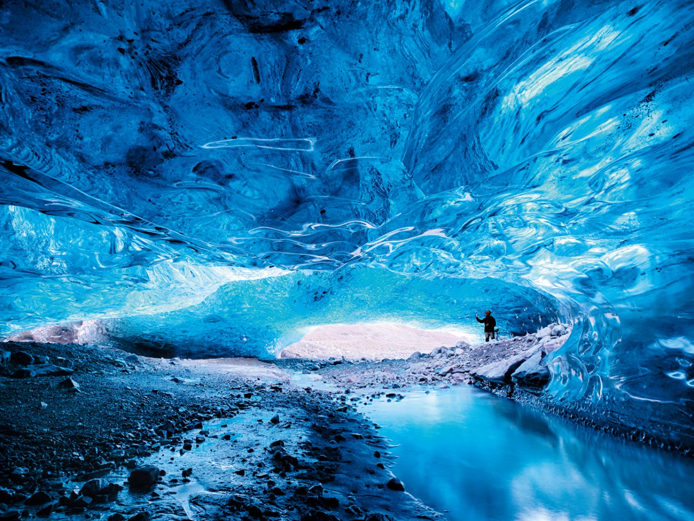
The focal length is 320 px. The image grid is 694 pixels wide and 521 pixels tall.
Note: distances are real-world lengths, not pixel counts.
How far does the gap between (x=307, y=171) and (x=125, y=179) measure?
2.26 meters

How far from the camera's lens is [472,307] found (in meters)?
11.2

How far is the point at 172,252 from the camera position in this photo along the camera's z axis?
257 inches

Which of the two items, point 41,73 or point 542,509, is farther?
point 41,73

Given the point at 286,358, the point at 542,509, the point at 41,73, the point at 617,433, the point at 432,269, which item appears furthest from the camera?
the point at 286,358

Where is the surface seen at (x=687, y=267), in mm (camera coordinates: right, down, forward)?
(3905, 74, 3674)

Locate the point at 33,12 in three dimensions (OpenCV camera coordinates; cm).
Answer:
(-210, -166, 220)

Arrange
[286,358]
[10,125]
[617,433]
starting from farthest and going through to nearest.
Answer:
1. [286,358]
2. [617,433]
3. [10,125]

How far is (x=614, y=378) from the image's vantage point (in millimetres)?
4166

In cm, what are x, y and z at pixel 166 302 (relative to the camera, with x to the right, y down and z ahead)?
(-550, 127, 997)

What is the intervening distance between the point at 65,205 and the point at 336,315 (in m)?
8.76

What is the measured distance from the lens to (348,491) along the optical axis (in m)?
2.24

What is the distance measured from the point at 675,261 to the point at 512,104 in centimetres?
286

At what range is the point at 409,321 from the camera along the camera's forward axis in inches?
515

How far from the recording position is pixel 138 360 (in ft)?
24.4

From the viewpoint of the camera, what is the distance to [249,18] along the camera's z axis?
7.87 feet

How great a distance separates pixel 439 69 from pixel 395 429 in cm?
395

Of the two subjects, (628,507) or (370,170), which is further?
(370,170)

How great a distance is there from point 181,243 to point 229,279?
290 cm

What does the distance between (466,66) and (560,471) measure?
3630 mm

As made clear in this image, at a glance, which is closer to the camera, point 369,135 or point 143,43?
point 143,43

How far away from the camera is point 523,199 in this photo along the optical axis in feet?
14.1

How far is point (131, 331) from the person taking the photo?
1241 cm
